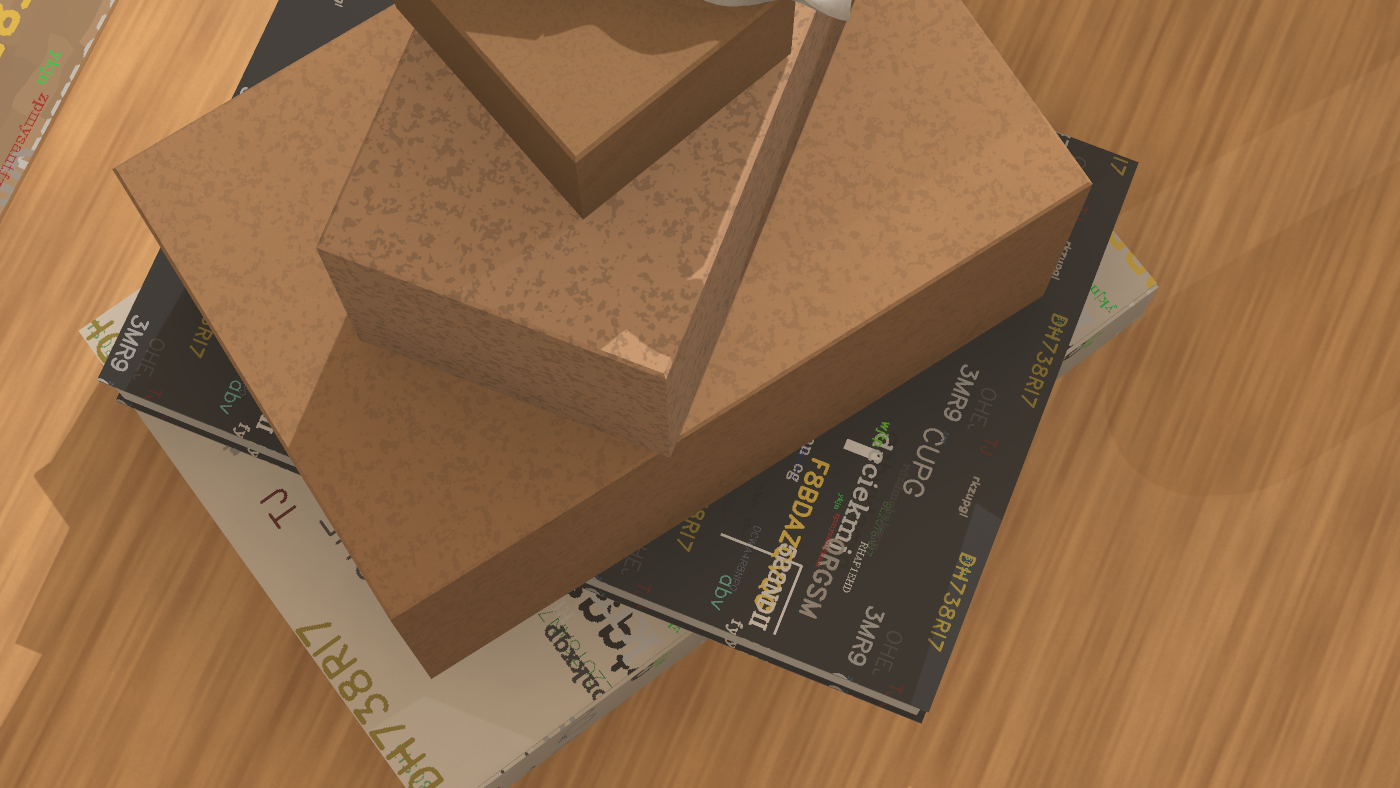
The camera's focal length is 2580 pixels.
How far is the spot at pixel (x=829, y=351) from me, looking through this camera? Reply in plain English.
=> From the lens, the spot at pixel (x=829, y=351) is about 59.2 cm away.
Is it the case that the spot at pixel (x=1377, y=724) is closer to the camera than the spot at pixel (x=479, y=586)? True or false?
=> false
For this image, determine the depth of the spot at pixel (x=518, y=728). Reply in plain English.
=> The camera is separated from the spot at pixel (x=518, y=728) by 68.0 cm.
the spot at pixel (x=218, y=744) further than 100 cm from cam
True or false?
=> false
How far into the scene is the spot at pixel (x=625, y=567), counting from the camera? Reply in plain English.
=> From the viewpoint of this photo, the spot at pixel (x=625, y=567) is 66.7 cm away.
